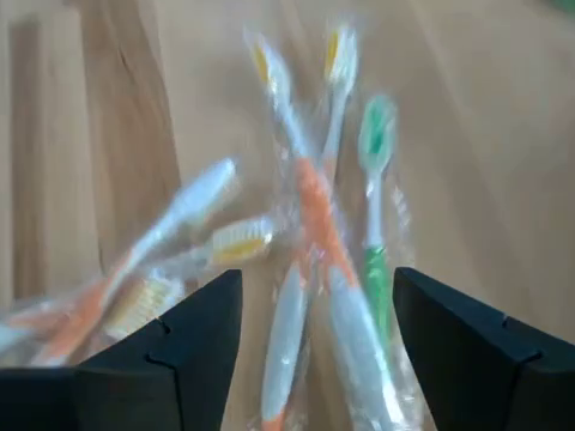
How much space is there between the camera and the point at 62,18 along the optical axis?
0.221 m

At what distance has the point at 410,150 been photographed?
175mm

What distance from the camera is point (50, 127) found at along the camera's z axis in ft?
0.657

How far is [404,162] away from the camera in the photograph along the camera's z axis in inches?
6.83

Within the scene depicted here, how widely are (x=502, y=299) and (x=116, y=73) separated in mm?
215

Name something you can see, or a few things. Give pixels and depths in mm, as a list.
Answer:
- orange toothbrush (314,228): 162 mm

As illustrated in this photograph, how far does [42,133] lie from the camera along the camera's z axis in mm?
200

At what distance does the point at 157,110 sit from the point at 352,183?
106 millimetres

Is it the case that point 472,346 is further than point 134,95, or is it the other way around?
point 134,95

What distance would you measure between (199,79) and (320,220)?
101 millimetres

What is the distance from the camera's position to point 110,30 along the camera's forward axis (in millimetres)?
215

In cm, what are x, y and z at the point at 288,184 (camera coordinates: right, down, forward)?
(0.0, -1.4, 17.4)

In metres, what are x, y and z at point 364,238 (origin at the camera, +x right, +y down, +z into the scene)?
(0.032, 0.010, 0.163)

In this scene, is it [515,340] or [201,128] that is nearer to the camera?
[515,340]

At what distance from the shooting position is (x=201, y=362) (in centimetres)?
6.9

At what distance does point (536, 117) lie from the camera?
174 millimetres

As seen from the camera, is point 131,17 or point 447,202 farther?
point 131,17

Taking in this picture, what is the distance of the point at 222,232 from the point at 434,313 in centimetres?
10.1
